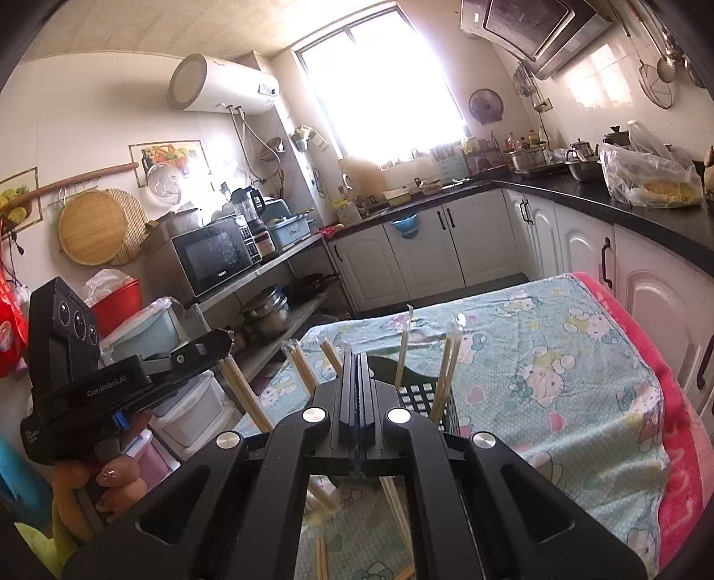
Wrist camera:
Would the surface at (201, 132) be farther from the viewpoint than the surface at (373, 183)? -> Nope
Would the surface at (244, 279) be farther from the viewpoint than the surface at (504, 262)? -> Nope
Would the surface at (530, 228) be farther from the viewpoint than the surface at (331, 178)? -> Nope
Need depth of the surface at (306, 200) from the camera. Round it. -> Around 7 ft
